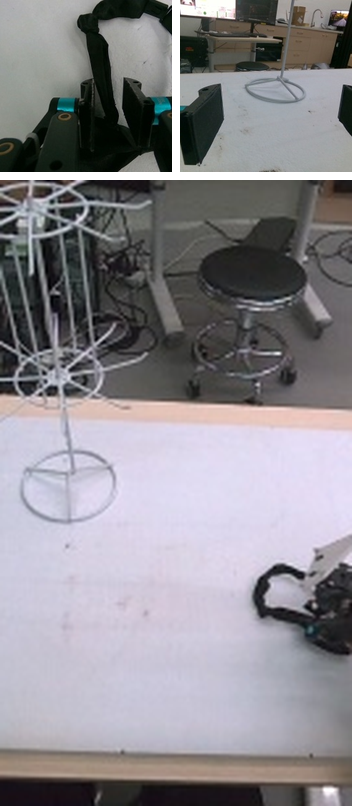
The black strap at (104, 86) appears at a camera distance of 10.3 cm.
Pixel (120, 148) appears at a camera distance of 8.6 cm.
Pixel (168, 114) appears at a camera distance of 6.6 cm.
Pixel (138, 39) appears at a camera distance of 12.5 cm.
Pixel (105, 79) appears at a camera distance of 10.5 cm.
